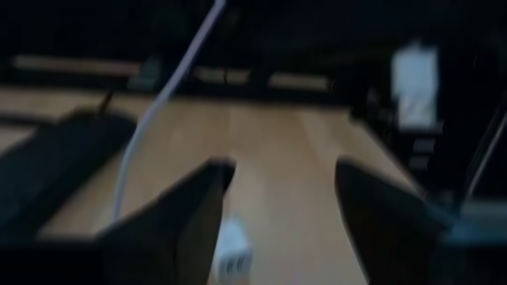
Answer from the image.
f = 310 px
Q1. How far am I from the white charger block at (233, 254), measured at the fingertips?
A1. roughly 16.2 centimetres

